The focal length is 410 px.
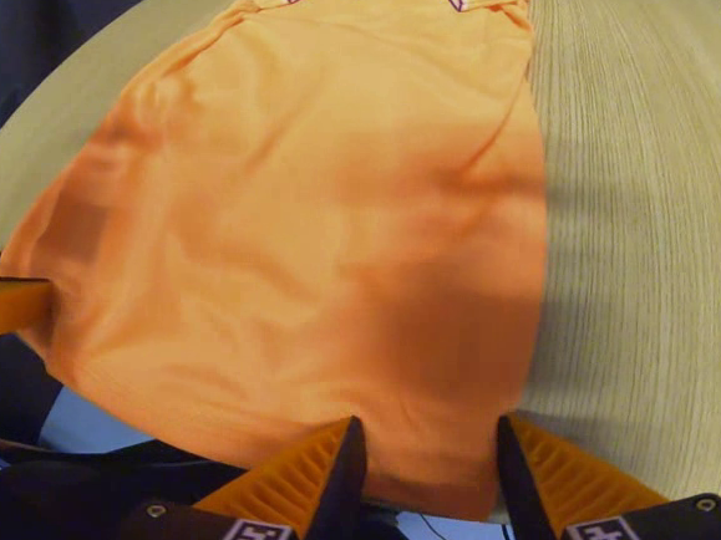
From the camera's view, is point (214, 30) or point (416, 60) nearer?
point (416, 60)

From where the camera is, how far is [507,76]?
0.642 ft

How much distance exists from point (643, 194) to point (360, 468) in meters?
0.183

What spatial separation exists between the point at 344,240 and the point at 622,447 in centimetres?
14.4

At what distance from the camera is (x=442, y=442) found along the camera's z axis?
12.7cm

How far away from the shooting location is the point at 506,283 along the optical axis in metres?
0.145

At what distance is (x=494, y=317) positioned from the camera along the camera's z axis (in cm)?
14.0

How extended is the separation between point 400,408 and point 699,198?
185 mm

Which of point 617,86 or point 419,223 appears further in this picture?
point 617,86

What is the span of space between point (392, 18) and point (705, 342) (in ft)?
1.029

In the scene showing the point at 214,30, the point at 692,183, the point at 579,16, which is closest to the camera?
the point at 692,183

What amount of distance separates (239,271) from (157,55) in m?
0.311

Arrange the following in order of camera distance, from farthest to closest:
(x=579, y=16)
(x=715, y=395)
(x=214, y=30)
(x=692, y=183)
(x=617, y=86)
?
(x=214, y=30)
(x=579, y=16)
(x=617, y=86)
(x=692, y=183)
(x=715, y=395)

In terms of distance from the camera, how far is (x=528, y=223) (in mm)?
153

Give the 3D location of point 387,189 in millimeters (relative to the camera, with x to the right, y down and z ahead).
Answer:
(11, -39, 169)

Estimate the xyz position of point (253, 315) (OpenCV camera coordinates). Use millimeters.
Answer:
(-43, 20, 155)

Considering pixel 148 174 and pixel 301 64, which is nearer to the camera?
pixel 148 174

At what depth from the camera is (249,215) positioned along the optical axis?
17.4 centimetres

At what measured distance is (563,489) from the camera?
8.2 cm

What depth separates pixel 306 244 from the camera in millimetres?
164

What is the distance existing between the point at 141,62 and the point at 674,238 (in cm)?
45.4

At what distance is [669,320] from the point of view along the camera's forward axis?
0.126 m

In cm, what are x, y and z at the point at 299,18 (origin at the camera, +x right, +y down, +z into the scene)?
(-6.1, -23.6, 26.9)
